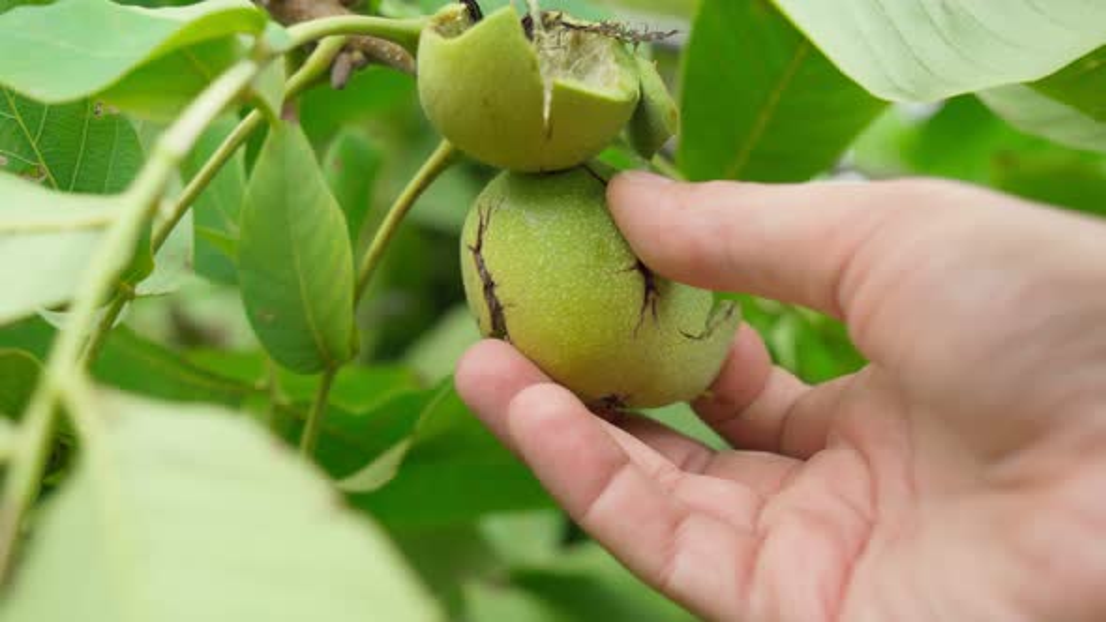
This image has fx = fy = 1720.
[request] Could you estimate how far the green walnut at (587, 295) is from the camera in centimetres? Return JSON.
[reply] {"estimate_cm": 32.0}
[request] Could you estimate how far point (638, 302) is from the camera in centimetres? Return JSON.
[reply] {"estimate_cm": 32.4}
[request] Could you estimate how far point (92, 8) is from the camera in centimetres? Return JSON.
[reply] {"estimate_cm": 29.5}
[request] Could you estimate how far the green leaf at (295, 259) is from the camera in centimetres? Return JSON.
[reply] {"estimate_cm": 31.2}
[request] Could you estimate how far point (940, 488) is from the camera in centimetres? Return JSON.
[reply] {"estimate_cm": 30.1}
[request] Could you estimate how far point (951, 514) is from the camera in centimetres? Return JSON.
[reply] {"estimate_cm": 29.6}
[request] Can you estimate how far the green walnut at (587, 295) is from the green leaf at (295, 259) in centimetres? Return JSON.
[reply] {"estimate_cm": 5.4}
